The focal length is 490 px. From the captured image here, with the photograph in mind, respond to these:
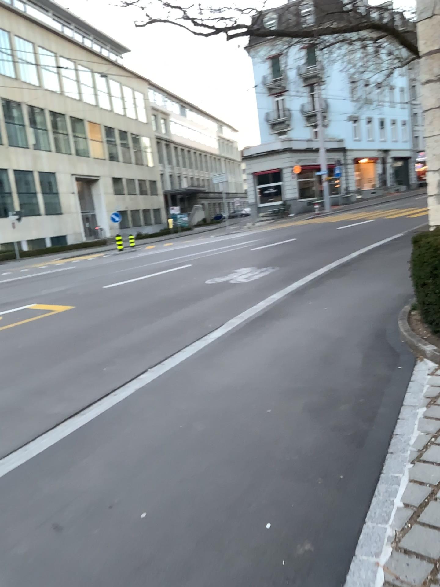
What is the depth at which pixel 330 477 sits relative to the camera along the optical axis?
2586mm

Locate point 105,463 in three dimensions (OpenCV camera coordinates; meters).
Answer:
(-0.74, 1.15, 3.21)

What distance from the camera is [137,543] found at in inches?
91.3

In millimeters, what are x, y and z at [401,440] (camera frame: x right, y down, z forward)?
(1051, 883, 2830)

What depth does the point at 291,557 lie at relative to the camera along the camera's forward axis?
2059 millimetres

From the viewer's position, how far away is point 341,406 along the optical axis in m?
3.41

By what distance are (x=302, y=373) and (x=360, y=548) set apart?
84.6 inches

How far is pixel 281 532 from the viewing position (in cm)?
222

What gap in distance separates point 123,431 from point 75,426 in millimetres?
551

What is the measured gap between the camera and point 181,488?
8.98 ft

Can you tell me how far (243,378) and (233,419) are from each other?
833 mm

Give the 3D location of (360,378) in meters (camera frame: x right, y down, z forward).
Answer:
(1.10, 0.72, 3.85)

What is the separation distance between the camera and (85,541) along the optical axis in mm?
2400

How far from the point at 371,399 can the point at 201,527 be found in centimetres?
162

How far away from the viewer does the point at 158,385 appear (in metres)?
4.59

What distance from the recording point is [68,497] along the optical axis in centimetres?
285
